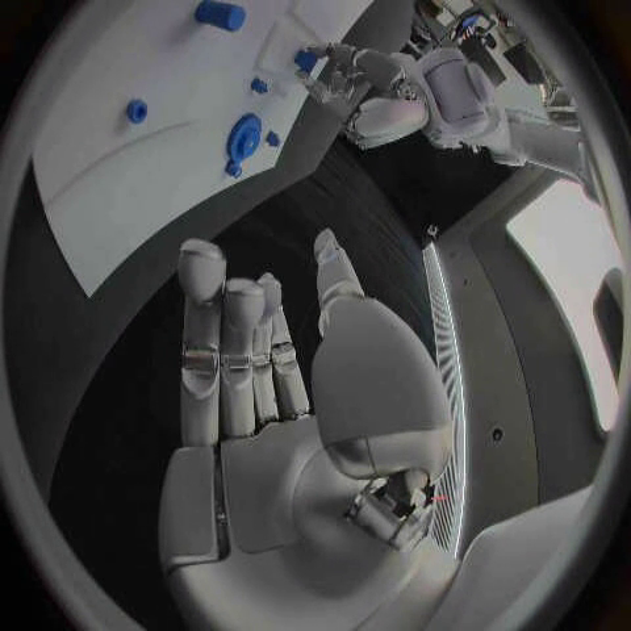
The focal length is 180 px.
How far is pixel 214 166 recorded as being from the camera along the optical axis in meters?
0.194

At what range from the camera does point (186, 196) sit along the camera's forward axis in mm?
180

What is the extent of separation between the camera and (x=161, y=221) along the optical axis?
6.39 inches

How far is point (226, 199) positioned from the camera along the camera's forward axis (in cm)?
29.9

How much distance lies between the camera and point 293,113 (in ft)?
0.864

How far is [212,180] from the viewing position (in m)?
0.210
